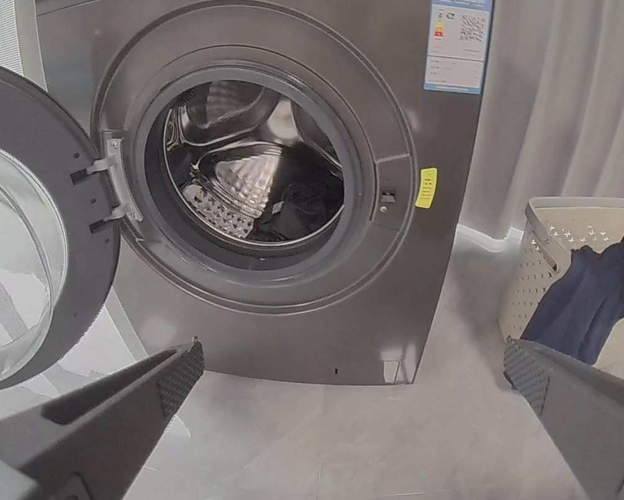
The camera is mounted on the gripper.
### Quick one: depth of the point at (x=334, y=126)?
Approx. 34.9 centimeters

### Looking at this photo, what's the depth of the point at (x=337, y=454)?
Approx. 58.2 centimeters

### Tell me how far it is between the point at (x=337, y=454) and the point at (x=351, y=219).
Approx. 46.2 centimeters

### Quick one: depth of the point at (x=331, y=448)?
Approx. 59.2 centimeters

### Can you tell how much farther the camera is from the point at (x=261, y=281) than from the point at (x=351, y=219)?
Approx. 9.5 centimeters

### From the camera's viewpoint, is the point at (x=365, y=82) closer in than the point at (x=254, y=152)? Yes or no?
Yes

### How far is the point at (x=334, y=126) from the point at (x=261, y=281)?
Approx. 27.9 centimeters

